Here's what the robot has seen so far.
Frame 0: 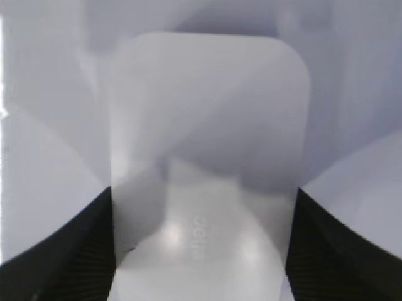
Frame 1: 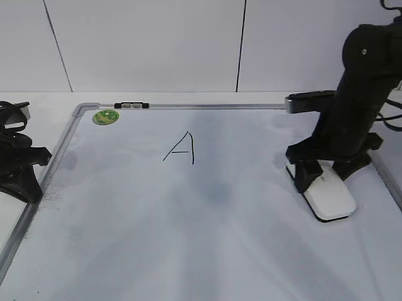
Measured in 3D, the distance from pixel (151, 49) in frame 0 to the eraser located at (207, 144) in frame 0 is 0.033 meters.
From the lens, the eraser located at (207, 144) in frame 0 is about 0.097 meters away.
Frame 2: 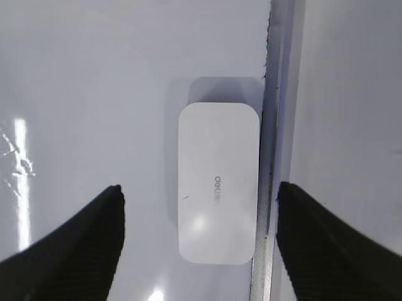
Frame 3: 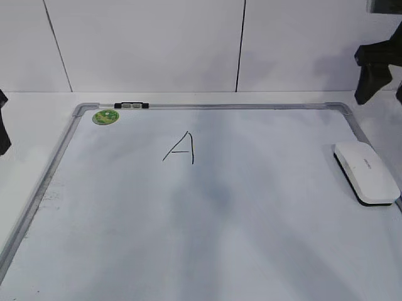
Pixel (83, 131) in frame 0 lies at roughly 0.138 meters from the camera.
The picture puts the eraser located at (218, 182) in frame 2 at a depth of 0.246 meters.
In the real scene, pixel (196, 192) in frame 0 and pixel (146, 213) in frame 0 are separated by 0.018 meters, point to point.
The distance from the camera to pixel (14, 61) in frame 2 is 0.263 meters.
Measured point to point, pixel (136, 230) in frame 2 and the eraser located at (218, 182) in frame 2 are 0.094 meters apart.
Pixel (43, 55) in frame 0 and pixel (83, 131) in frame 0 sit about 0.035 meters from each other.
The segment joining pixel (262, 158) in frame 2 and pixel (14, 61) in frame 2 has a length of 0.226 meters.
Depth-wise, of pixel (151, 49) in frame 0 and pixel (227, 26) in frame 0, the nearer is pixel (151, 49) in frame 0.
